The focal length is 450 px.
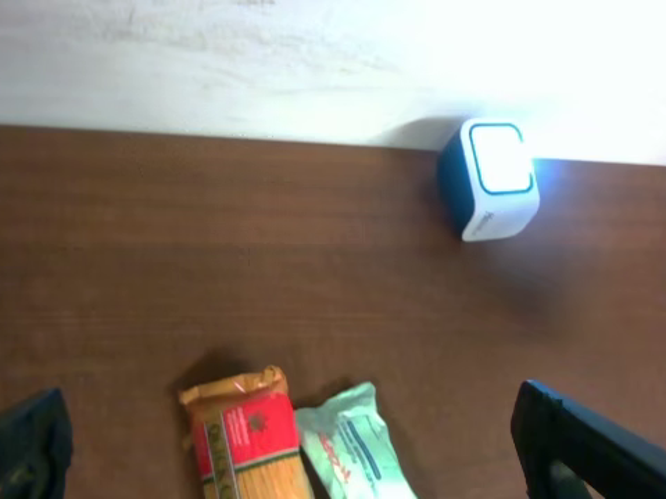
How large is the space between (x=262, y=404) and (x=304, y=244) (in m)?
0.19

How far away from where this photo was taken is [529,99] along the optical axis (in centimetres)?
56.9

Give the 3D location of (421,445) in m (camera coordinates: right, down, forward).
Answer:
(0.079, 0.178, 0.413)

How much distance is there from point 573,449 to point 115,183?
0.48 metres

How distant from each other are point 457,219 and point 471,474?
0.27 metres

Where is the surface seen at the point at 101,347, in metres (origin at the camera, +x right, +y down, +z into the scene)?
(-0.202, 0.086, 0.376)

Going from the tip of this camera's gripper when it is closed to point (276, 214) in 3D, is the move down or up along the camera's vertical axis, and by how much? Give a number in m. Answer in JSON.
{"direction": "up", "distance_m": 0.073}

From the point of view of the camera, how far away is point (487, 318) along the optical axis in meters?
0.51

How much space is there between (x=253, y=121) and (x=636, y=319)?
1.681ft

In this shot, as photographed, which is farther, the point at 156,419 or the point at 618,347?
the point at 618,347

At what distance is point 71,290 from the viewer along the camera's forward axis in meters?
0.39

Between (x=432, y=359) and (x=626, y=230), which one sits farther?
(x=626, y=230)

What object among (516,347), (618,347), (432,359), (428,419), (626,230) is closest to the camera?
(428,419)

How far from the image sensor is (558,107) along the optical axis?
59.0 cm

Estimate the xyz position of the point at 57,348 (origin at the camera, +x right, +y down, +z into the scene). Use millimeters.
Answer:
(-236, 85, 365)

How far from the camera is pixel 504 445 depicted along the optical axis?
435 mm

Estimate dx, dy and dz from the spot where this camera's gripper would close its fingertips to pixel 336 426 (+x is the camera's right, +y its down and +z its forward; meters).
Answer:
(0.011, 0.110, 0.273)

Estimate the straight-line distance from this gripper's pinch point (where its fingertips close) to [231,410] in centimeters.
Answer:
27.8

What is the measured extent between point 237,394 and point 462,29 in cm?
41.3

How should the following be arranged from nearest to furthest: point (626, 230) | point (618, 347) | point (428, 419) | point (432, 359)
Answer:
point (428, 419) → point (432, 359) → point (618, 347) → point (626, 230)

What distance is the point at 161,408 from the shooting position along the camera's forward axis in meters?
0.37

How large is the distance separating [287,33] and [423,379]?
1.190 feet

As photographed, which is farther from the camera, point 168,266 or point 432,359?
point 432,359

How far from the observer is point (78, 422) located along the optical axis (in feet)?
1.12

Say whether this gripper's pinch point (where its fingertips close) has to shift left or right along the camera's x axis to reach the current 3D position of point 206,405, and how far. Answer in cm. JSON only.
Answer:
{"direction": "left", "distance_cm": 9.4}

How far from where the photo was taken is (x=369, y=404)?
39.4cm

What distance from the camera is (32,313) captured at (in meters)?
0.37
